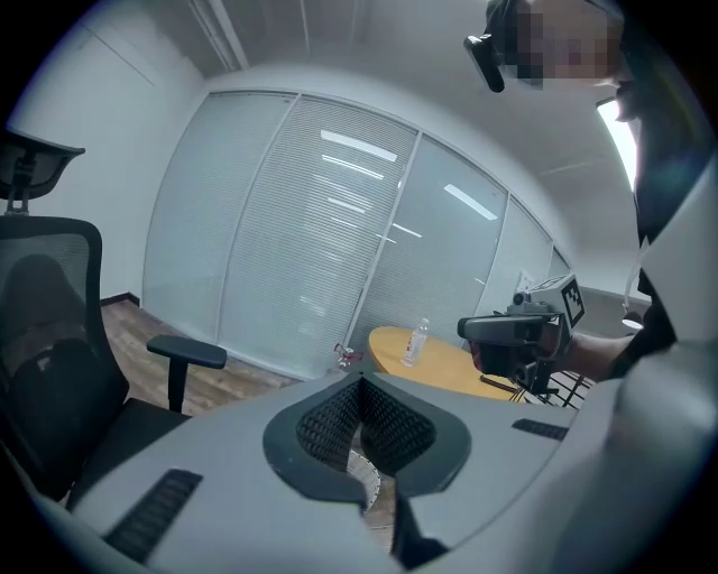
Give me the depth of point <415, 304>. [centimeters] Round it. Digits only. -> 136
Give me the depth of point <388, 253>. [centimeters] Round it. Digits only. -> 127
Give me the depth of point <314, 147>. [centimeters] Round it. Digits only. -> 108
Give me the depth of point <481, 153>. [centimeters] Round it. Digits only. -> 116
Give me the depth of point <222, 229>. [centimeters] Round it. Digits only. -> 110
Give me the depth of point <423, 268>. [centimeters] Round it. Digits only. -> 131
